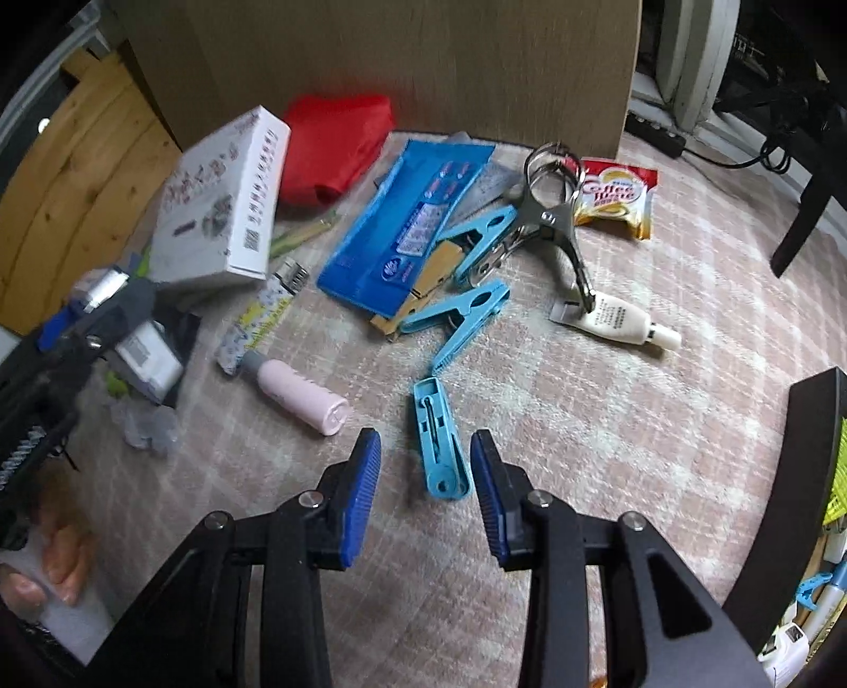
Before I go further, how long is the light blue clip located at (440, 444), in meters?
0.06

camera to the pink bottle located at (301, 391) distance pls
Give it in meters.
0.15

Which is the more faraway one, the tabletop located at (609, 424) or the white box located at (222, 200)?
white box

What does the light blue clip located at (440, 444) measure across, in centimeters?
2

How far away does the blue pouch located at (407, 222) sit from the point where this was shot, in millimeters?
172

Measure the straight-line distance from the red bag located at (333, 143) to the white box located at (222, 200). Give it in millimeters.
82

